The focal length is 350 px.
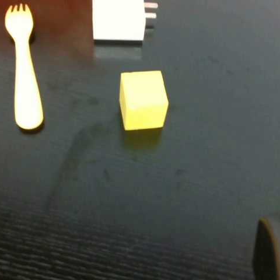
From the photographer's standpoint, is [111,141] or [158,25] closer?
[111,141]

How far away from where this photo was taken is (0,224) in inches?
10.35

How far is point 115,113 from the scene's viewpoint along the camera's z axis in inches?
12.86

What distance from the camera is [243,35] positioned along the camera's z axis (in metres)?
0.403

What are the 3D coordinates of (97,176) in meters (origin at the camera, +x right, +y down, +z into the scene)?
(-0.035, 0.030, 0.292)

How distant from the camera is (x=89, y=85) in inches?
13.39

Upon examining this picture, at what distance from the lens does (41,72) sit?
342 mm

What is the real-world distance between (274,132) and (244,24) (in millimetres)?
148

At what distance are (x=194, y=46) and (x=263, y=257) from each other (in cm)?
31.1

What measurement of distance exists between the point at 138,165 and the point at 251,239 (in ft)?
0.354

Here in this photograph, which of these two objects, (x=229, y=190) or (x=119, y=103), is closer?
(x=229, y=190)

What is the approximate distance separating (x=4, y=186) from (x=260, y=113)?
0.794 feet

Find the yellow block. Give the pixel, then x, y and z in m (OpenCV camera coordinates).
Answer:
(143, 99), at (0.003, -0.034, 0.293)

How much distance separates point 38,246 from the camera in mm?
258

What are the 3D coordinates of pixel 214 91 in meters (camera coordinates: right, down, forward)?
(0.075, -0.049, 0.355)

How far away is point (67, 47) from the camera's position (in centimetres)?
36.3

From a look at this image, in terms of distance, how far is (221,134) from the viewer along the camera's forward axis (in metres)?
0.328

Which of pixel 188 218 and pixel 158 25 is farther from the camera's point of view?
pixel 158 25
